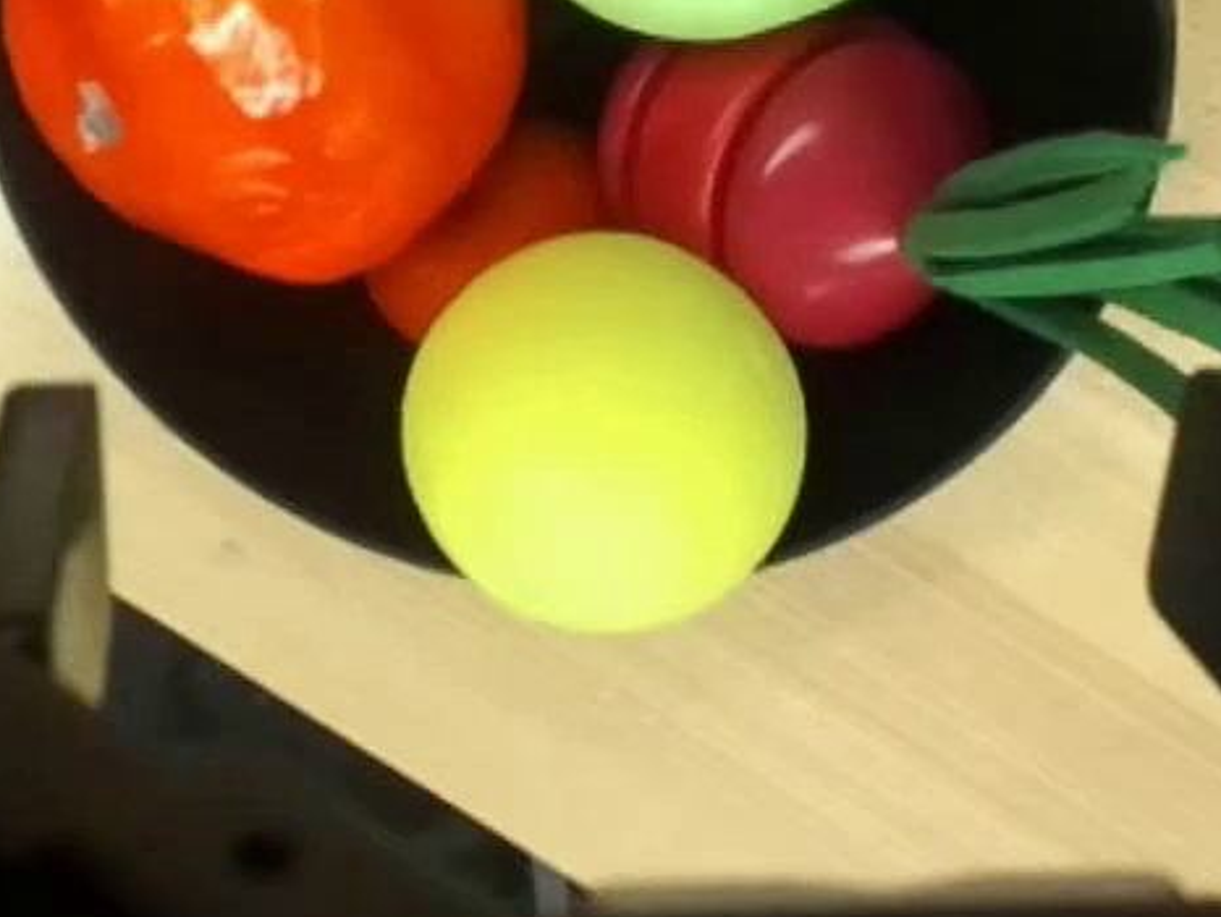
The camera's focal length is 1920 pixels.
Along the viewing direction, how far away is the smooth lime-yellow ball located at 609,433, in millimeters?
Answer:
about 271 mm
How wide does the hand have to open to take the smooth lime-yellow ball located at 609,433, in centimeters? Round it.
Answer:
about 6 cm
